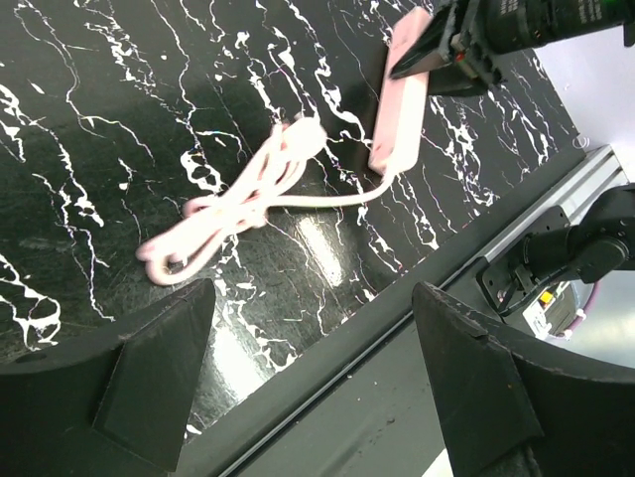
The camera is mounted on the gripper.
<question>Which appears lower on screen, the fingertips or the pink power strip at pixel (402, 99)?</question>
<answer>In the photo, the fingertips appear lower than the pink power strip at pixel (402, 99).</answer>
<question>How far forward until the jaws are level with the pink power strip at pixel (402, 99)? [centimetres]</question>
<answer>That'd be 27.9 centimetres.</answer>
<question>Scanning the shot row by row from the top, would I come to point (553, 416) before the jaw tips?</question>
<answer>No.</answer>
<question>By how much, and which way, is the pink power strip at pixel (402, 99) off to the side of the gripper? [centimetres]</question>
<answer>For the pink power strip at pixel (402, 99): 8.4 centimetres to the right.</answer>
